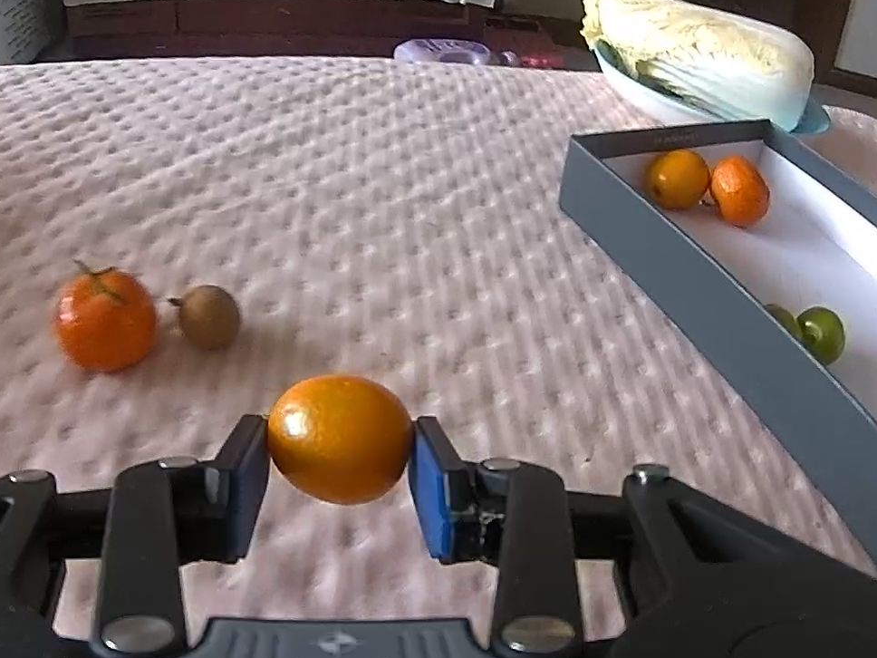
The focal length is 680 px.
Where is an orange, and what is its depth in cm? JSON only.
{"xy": [339, 432], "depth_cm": 14.0}
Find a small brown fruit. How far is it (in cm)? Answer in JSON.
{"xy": [207, 309], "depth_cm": 24.9}
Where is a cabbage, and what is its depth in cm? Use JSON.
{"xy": [741, 68], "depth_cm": 41.1}
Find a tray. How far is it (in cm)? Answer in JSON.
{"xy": [867, 428], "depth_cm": 17.3}
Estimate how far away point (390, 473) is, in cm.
14.2
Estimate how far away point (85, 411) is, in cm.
22.8
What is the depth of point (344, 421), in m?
0.141
